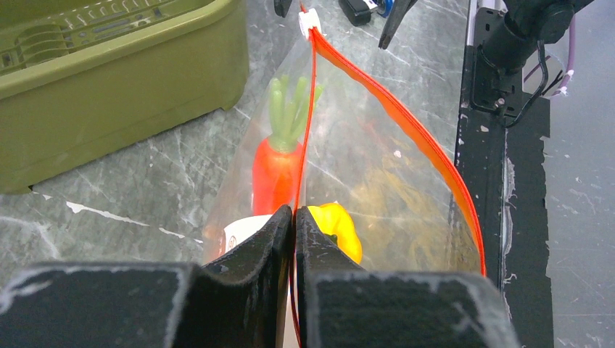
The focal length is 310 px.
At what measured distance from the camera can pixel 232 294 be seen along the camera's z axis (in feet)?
0.15

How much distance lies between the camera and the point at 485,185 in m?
0.39

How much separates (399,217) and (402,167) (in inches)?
2.54

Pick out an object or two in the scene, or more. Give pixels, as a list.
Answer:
- zipper [396,116]
- carrot [275,162]

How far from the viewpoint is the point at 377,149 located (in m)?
0.40

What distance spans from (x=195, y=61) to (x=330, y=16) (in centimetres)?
27.8

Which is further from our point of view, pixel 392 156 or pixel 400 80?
pixel 400 80

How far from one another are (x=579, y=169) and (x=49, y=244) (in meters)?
0.64

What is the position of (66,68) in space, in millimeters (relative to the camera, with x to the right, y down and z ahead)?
(-176, -78, 226)

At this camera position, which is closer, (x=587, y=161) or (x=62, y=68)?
(x=62, y=68)

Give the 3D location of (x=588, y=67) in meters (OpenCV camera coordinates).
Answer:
(0.426, -0.165, 0.469)

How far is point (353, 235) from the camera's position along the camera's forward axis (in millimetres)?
265

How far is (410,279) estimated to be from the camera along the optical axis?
0.03 meters

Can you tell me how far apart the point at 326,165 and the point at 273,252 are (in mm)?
300

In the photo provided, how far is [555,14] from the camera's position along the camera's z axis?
33.8cm

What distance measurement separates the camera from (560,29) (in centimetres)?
35.7

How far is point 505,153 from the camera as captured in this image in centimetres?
40.3

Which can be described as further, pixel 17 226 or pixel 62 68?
pixel 17 226
